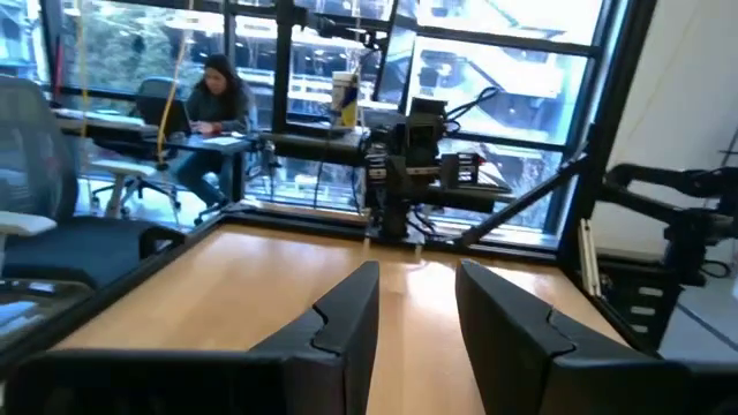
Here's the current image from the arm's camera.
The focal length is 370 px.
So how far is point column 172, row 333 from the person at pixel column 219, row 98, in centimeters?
About 228 centimeters
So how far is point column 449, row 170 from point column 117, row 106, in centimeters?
About 352 centimeters
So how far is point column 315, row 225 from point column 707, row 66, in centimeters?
About 277 centimeters
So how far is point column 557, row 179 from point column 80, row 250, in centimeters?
About 145 centimeters
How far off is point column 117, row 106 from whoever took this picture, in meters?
About 3.15 meters
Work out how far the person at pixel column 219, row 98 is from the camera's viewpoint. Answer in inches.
About 95 inches
